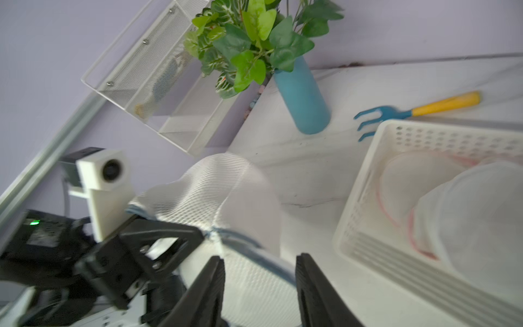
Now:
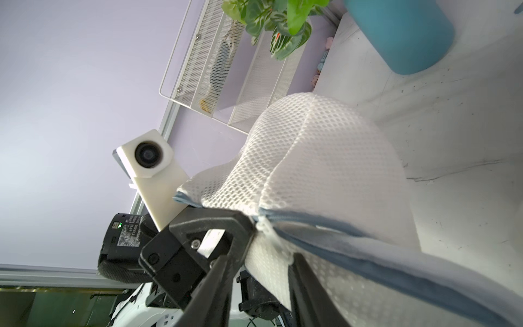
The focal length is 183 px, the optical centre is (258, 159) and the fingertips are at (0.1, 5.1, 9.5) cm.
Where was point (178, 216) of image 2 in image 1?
[124, 224]
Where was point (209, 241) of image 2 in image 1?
[160, 246]
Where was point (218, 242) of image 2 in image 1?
[168, 247]
